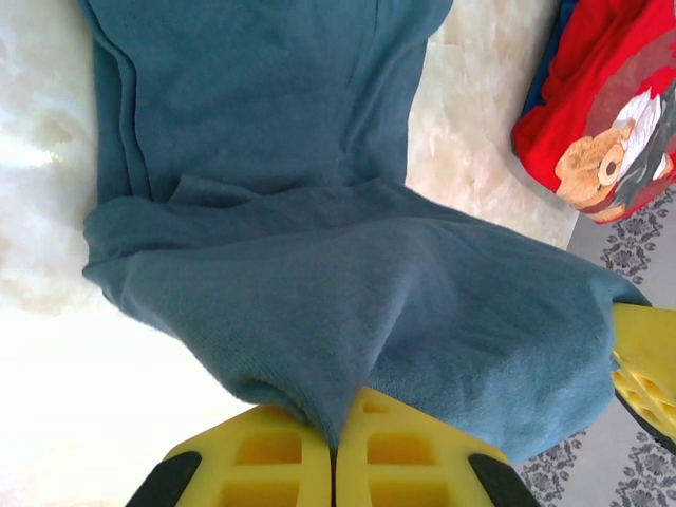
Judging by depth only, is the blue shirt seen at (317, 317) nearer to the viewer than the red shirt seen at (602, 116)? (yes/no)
yes
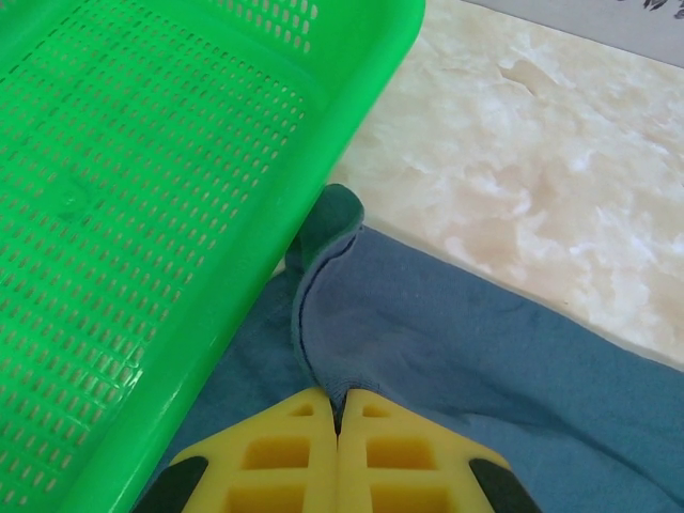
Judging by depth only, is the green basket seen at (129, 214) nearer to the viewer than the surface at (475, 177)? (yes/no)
yes
